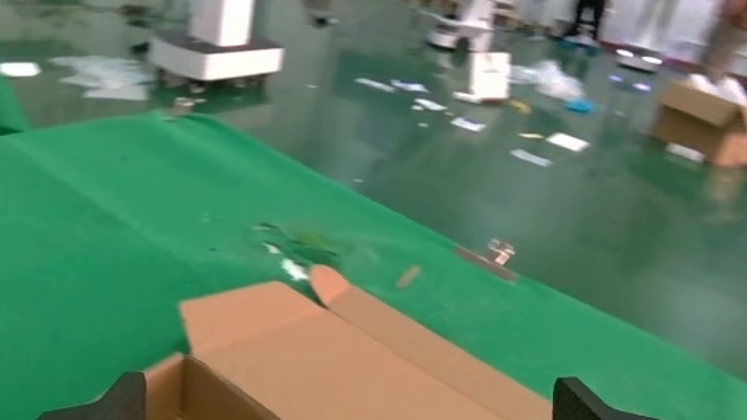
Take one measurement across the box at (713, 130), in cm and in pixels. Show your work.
Physical span ≈ 36.1 cm
Endpoints: (706, 157), (723, 98)
Span in the image = √((723 − 706)² + (157 − 98)²) = 61 px
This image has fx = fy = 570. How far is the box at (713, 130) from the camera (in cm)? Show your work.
Depth = focal length × physical span ÷ span in the image = 570 × 36.1 ÷ 61 = 337.3 cm
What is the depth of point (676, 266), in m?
2.293
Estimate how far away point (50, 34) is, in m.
3.552
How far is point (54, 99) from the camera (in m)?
2.673
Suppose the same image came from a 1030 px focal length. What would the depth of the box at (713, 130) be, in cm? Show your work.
Depth = focal length × physical span ÷ span in the image = 1030 × 36.1 ÷ 61 = 609.6 cm
